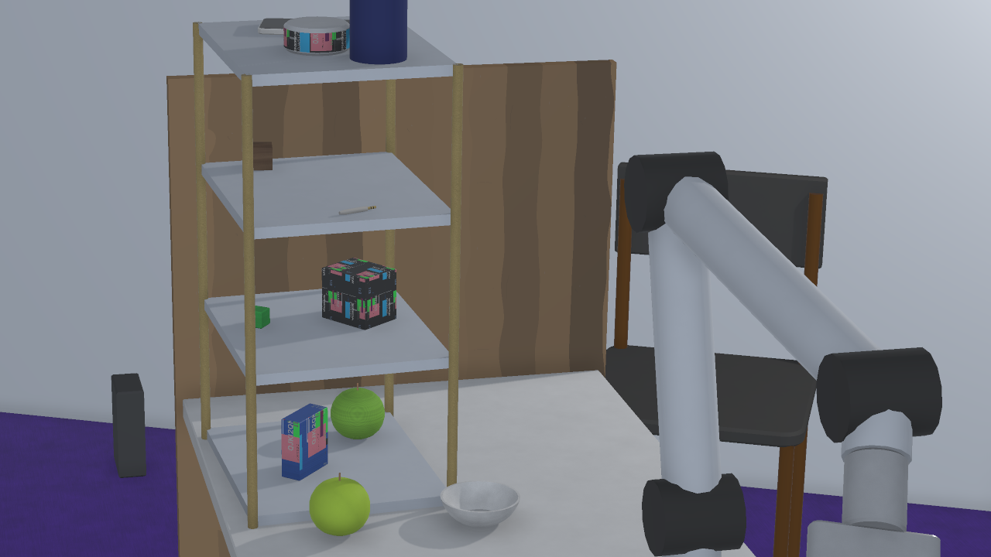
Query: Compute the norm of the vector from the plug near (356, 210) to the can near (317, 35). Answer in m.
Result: The Euclidean distance from the plug near (356, 210) to the can near (317, 35) measures 0.23 metres.
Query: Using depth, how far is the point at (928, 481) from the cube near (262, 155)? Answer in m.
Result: The actual distance between the point at (928, 481) and the cube near (262, 155) is close to 2.49 metres.
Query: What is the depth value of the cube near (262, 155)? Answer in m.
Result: Seen from the camera, the cube near (262, 155) lies at a depth of 3.12 metres.
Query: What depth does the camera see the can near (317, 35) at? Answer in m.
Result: The can near (317, 35) lies at roughly 2.91 metres from the camera.
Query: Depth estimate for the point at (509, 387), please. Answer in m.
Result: The point at (509, 387) sits 3.50 metres from the camera.
